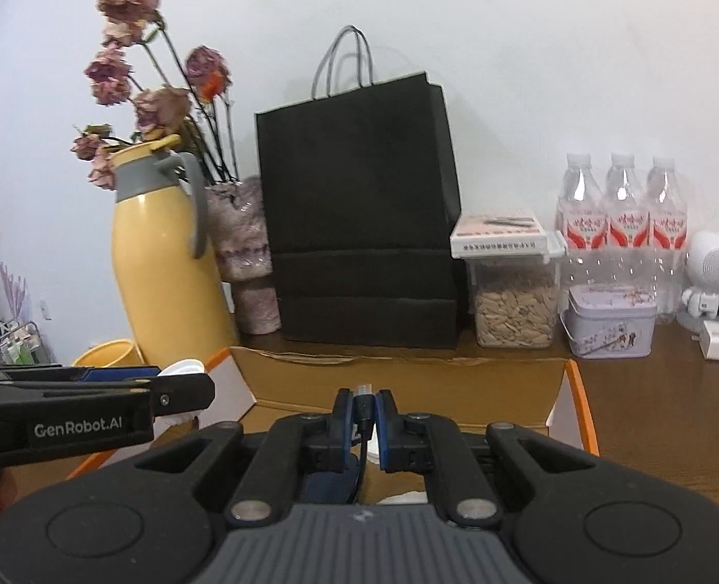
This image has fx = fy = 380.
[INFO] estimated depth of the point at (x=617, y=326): 0.355 m.
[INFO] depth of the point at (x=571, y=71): 0.388 m.
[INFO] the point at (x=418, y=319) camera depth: 0.467 m.
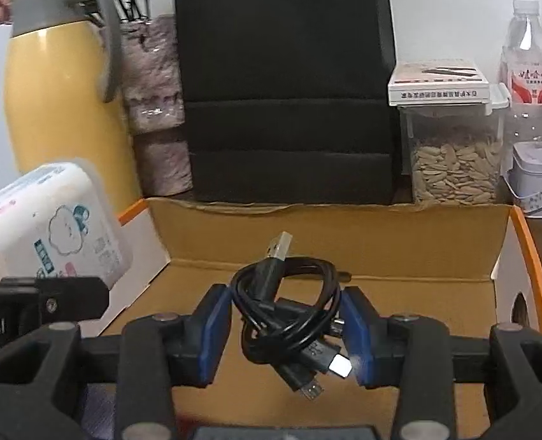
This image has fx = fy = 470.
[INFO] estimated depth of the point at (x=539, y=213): 0.444 m.
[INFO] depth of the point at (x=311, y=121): 0.521 m.
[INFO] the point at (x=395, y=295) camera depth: 0.371 m.
